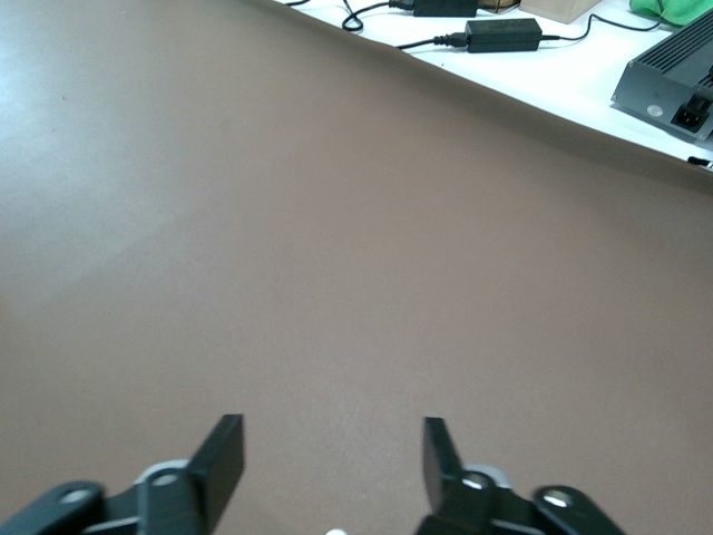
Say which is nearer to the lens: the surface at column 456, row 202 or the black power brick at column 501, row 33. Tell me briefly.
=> Going with the surface at column 456, row 202.
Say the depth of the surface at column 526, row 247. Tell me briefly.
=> Around 39.8 cm.
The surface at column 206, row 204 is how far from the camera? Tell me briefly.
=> About 45.0 cm from the camera.
